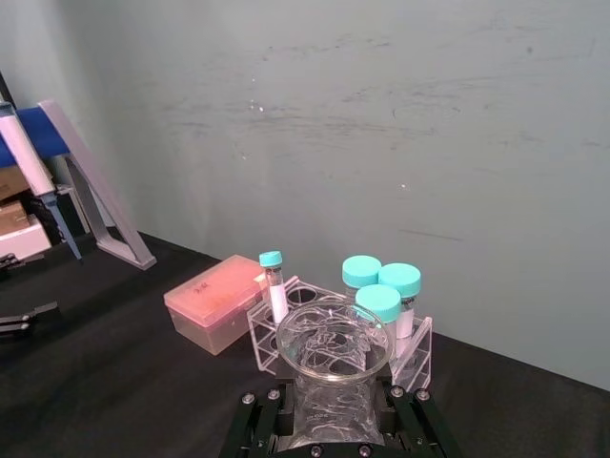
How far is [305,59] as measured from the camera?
2.285ft

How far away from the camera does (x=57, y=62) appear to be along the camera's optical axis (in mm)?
1295

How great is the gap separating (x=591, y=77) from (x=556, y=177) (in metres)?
0.133

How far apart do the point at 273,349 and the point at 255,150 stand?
1.937 ft

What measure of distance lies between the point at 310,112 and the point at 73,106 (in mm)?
1082

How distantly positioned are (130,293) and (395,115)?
51.2 centimetres

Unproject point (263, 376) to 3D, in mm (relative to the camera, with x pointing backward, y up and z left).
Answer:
(-389, -152, 43)

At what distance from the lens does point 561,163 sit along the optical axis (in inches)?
20.41

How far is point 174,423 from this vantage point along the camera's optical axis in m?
0.350

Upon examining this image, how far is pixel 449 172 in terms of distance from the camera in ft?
2.031

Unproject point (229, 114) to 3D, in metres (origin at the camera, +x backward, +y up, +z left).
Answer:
(-0.880, 0.272, 0.177)

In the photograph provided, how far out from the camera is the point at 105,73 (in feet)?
3.734

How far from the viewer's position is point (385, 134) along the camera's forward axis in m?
0.661

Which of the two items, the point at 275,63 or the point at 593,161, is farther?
the point at 275,63

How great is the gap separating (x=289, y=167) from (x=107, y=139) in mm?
832

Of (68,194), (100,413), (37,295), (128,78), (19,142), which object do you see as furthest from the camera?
(68,194)

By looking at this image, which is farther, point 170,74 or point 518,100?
point 170,74

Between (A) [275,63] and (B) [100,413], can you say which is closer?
(B) [100,413]

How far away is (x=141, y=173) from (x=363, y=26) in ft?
3.055

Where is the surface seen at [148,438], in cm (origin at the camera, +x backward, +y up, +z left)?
(-33.8, -19.0, 14.2)

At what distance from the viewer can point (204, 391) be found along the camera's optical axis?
37.9 centimetres

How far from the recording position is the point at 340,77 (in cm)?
66.8

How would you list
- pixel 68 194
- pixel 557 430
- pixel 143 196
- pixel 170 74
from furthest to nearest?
pixel 68 194
pixel 143 196
pixel 170 74
pixel 557 430
